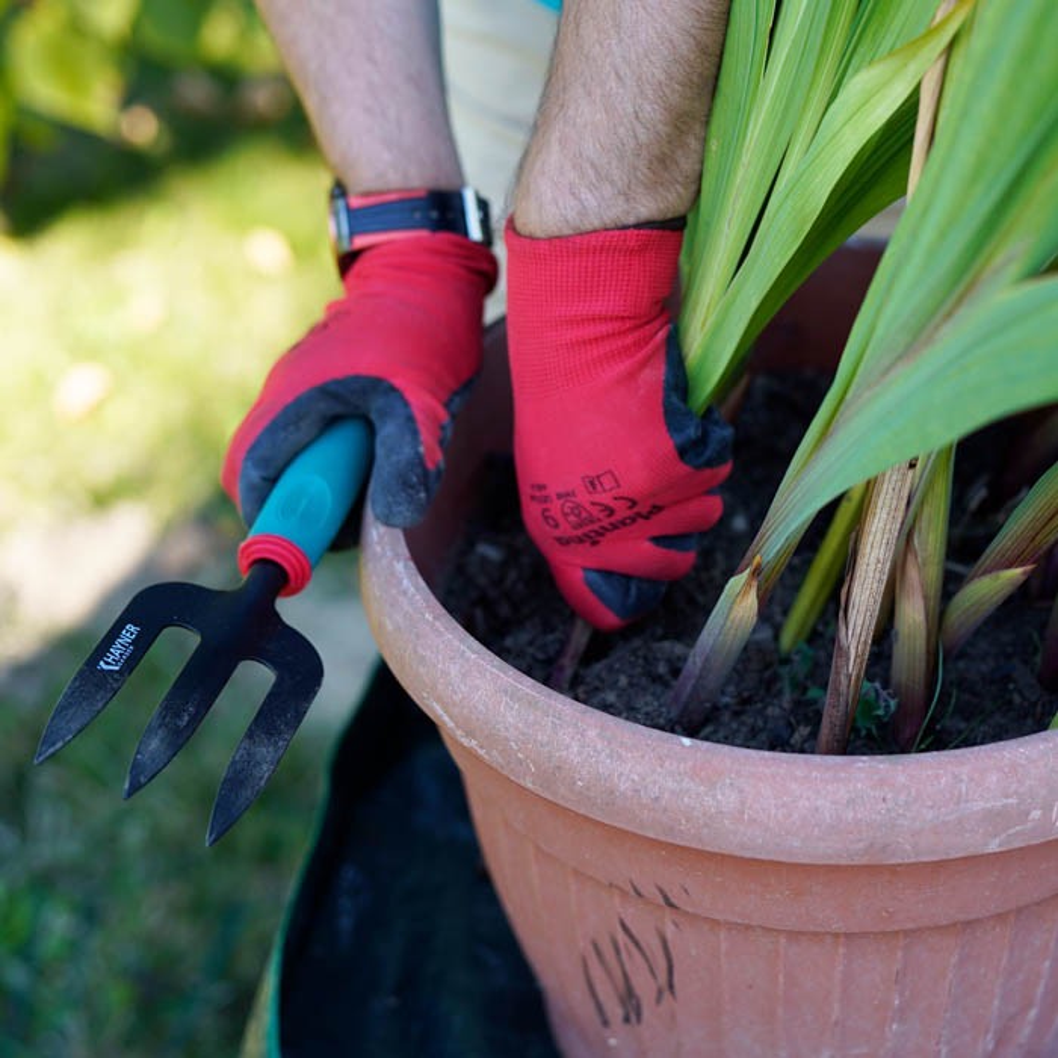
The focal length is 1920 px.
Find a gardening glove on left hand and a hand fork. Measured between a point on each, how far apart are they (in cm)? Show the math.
Gardening glove on left hand: pixel (606, 417), depth ≈ 84.1 cm
Hand fork: pixel (232, 634), depth ≈ 80.8 cm
Difference across the image ≈ 18.4 cm
Depth difference = 84.1 − 80.8 = 3.3 cm
Total distance = √(difference across the image² + depth difference²) = √(18.4² + 3.3²) = 18.7 cm
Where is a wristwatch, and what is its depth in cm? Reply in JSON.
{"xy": [404, 218], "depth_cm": 101.3}
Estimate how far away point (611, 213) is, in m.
0.82
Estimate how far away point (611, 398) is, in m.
0.84
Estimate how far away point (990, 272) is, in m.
0.67
